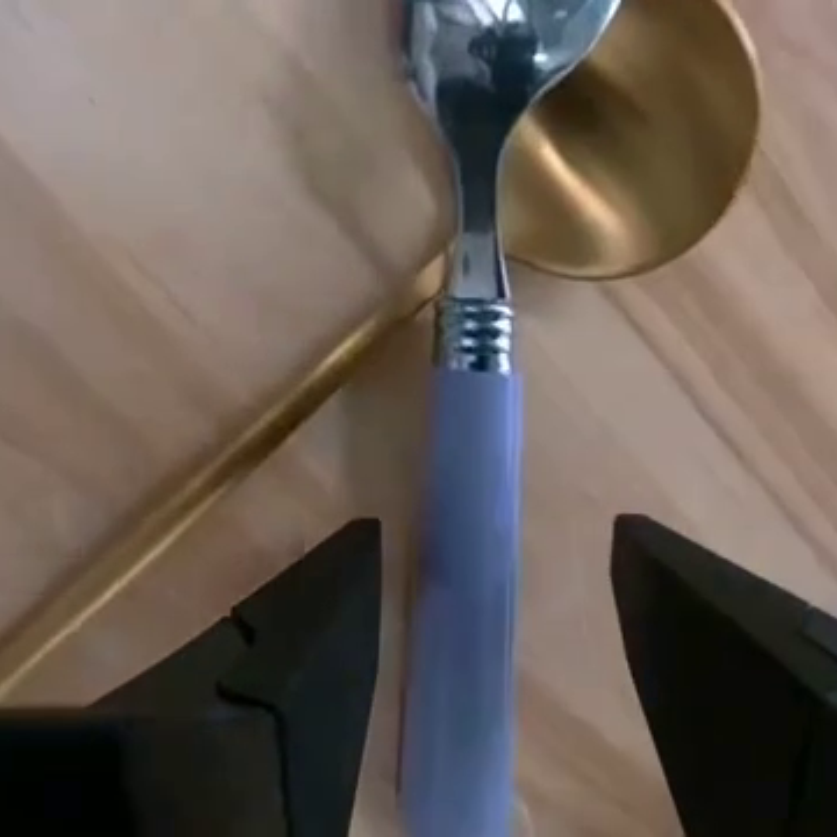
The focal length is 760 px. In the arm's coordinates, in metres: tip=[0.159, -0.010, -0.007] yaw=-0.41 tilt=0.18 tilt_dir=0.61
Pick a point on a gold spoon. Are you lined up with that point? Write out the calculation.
Gold spoon: at (635, 140)
Spot straight below the gripper: (501, 543)
Gap right in the picture: about 0.020 m
Gap up in the picture: about 0.058 m
Picture right, in the arm's axes = (cos(yaw), sin(yaw)) = (cos(-0.41), sin(-0.41)) = (0.917, -0.399)
Picture up, in the arm's axes = (-sin(yaw), cos(yaw)) = (0.399, 0.917)
Move = gap right * picture right + gap up * picture up = 0.020 * (0.917, -0.399) + 0.058 * (0.399, 0.917) = (0.041, 0.045) m
Target = tip + move = (0.159, -0.010) + (0.041, 0.045) = (0.200, 0.035) m
Length of the move = sqrt(0.041^2 + 0.045^2) = 0.061 m
Lined up (within 0.02 m)? 0.061 >= 0.02, so no
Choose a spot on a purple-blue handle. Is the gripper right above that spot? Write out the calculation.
Purple-blue handle: at (459, 663)
Spot straight below the gripper: (501, 543)
Gap right in the picture: about -0.006 m
Gap up in the picture: about -0.019 m
Picture right, in the arm's axes = (cos(yaw), sin(yaw)) = (cos(-0.41), sin(-0.41)) = (0.917, -0.399)
Picture up, in the arm's axes = (-sin(yaw), cos(yaw)) = (0.399, 0.917)
Move = gap right * picture right + gap up * picture up = -0.006 * (0.917, -0.399) + (-0.019) * (0.399, 0.917) = (-0.013, -0.015) m
Target = tip + move = (0.159, -0.010) + (-0.013, -0.015) = (0.146, -0.025) m
Length of the move = sqrt((-0.013)^2 + (-0.015)^2) = 0.01985 m
Lined up (within 0.02 m)? 0.01985 < 0.02, so yes
